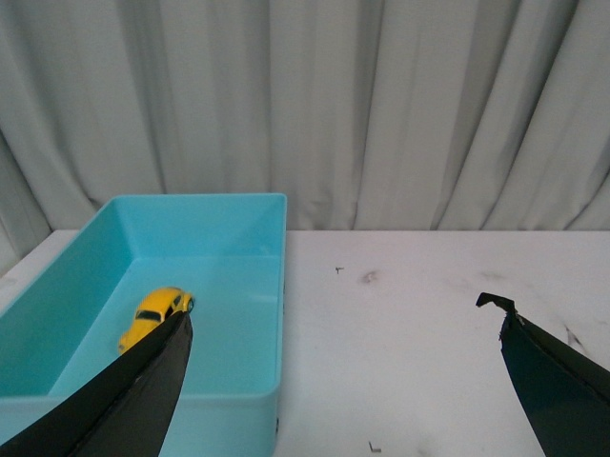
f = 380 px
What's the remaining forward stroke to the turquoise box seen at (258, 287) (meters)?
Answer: 0.327 meters
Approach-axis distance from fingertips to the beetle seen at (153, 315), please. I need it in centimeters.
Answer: 21.6 centimeters
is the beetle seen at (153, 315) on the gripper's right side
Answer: No
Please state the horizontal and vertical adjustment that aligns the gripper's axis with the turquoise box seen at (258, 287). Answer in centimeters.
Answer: Left by 6.9 centimeters and down by 24.5 centimeters
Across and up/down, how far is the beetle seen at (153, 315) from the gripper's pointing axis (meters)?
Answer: Left by 0.162 meters and down by 0.196 meters
